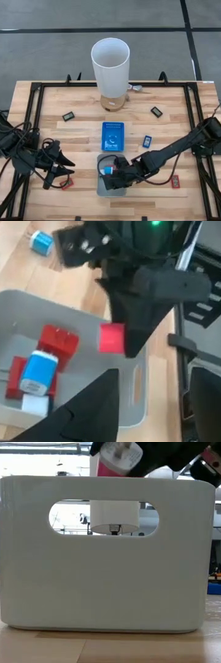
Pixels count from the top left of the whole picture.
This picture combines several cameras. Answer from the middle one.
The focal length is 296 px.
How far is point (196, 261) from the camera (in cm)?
75.2
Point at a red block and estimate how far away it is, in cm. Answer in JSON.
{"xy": [56, 341], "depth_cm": 36.2}
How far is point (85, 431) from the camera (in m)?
0.06
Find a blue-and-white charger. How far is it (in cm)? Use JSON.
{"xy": [36, 374], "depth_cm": 32.2}
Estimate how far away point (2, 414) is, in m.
0.31
